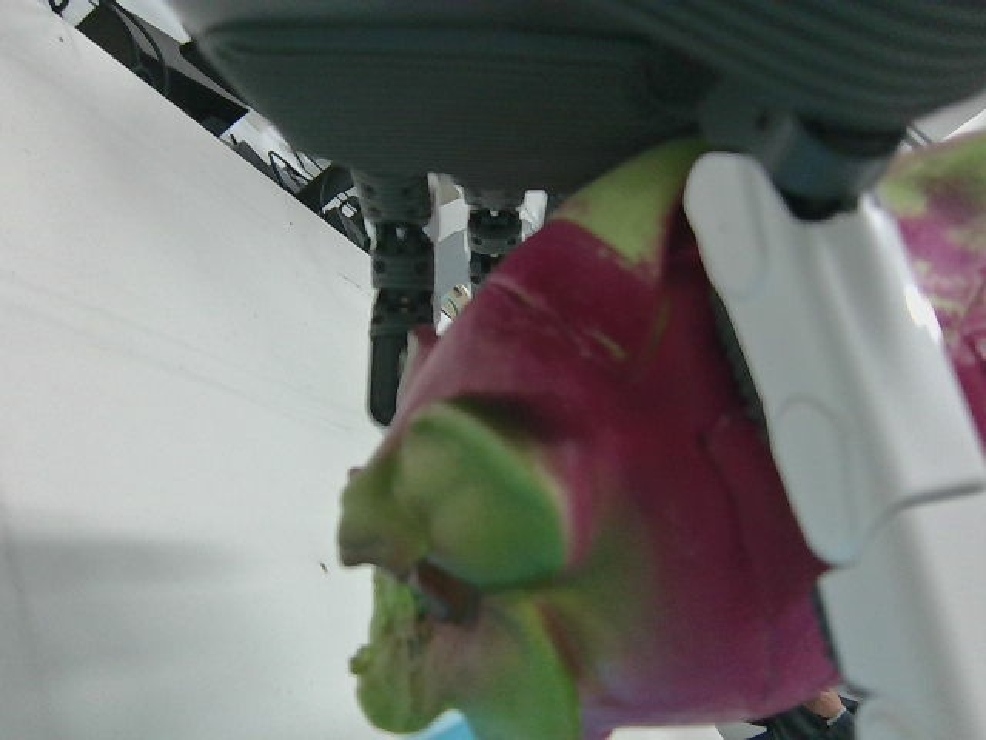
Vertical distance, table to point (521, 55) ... 23.9 cm
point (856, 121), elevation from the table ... 26.0 cm
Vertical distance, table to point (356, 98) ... 22.0 cm
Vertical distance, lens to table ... 23.0 cm
